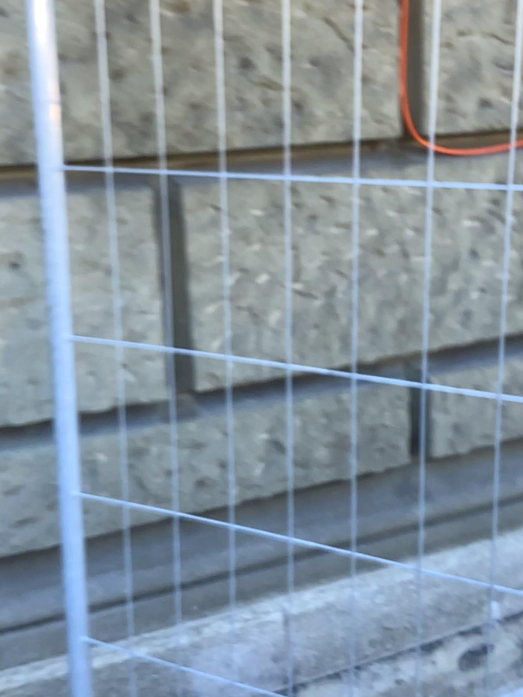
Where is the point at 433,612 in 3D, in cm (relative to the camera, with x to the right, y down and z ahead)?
(42, 64, 218)

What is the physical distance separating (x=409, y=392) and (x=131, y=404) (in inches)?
25.9

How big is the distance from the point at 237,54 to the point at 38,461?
92 centimetres

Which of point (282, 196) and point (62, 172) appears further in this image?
point (282, 196)

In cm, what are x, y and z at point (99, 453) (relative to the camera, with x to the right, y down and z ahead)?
(-34, 22, 187)

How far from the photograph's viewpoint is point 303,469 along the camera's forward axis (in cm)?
205

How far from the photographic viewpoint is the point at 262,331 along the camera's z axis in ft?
6.17

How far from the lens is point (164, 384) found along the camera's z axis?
1843mm

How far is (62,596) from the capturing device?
1830 mm

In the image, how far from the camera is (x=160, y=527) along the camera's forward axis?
79.3 inches

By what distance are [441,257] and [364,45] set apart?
53cm

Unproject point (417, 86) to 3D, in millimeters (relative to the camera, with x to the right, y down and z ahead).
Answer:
(350, -589, 1938)

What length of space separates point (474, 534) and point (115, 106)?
4.60 ft

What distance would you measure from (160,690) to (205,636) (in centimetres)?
15

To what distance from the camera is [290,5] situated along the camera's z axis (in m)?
1.76

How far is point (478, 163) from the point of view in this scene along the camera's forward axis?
204 centimetres

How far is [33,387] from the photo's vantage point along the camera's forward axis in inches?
70.5

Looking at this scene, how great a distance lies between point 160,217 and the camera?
164 cm

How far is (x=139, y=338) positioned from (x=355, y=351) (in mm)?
517
